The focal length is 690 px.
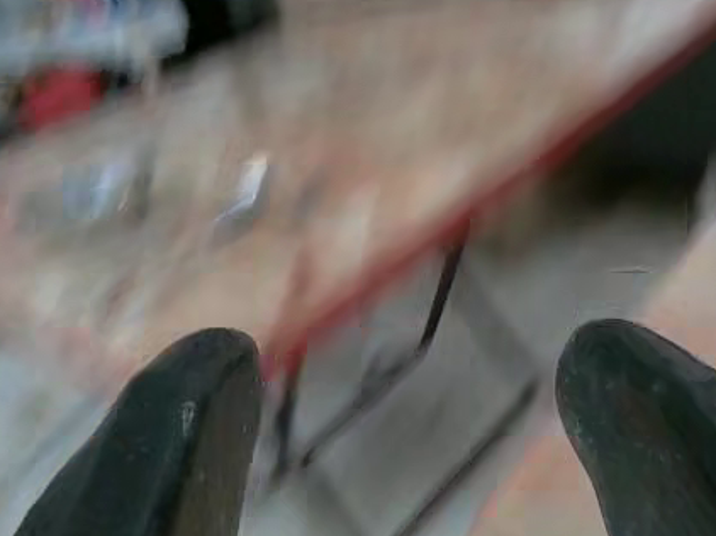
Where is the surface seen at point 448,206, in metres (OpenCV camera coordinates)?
(0.056, -0.037, 0.425)

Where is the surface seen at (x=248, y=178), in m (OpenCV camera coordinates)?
(-0.082, -0.066, 0.524)

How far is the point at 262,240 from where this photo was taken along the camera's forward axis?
436 mm

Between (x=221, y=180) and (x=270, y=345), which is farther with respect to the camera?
(x=221, y=180)

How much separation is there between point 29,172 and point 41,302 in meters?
0.416

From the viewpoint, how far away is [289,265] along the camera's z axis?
39.5 cm

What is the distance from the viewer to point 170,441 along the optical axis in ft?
0.214

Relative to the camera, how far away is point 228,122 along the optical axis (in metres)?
0.735

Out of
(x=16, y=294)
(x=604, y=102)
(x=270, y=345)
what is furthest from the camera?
(x=604, y=102)

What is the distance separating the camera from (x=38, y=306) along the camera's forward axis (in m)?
0.436

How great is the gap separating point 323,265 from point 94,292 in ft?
0.504

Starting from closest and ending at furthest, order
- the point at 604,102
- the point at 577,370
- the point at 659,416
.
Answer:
the point at 659,416, the point at 577,370, the point at 604,102

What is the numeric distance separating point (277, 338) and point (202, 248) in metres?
0.128

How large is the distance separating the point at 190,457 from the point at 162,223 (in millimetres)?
464

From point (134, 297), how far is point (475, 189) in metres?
0.221

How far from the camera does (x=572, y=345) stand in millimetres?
104

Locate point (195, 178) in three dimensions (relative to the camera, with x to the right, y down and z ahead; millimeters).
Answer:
(-133, -73, 574)

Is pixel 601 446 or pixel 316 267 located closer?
pixel 601 446

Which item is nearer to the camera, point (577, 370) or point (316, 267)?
point (577, 370)

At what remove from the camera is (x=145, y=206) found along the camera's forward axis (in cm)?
55.0

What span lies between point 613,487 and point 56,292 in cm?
42.4

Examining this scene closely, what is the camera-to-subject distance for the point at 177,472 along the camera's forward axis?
0.062 metres

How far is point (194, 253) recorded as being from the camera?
0.444 metres
